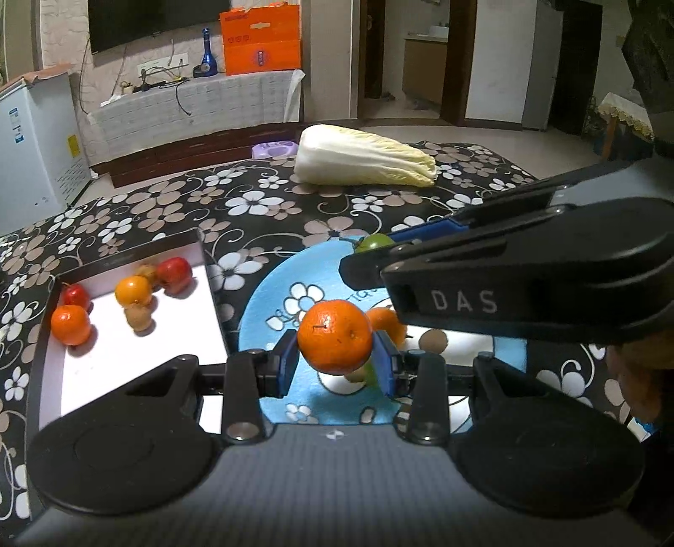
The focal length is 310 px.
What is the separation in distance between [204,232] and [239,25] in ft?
4.825

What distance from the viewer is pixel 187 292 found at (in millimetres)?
275

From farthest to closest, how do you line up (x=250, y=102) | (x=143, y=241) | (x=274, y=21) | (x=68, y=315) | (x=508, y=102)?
(x=508, y=102), (x=250, y=102), (x=274, y=21), (x=143, y=241), (x=68, y=315)

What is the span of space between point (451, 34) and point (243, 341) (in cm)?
294.6

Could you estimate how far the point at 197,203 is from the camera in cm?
41.2

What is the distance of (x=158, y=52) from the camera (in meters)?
1.403

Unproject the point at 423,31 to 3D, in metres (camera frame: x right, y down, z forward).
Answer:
(0.976, -2.602, 2.709)

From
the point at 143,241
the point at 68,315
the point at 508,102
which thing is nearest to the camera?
the point at 68,315

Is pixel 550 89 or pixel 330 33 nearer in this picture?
pixel 330 33

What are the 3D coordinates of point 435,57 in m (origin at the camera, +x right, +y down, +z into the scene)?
(0.967, -2.025, 2.475)

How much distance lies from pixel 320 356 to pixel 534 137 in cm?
335.9

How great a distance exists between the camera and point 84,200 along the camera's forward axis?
56.30 inches

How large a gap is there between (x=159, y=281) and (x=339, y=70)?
6.846ft

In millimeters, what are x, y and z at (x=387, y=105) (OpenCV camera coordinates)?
(515, -1615, 2880)

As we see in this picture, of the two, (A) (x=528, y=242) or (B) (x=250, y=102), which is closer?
(A) (x=528, y=242)

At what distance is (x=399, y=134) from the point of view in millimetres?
2141

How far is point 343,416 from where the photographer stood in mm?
188

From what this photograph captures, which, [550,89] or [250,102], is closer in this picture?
[250,102]

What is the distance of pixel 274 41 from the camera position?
1303mm

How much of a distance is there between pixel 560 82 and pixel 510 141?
1.546m

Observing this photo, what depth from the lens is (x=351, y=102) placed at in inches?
80.25

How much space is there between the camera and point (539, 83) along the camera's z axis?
7.594 ft

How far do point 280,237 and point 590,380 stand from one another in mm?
349
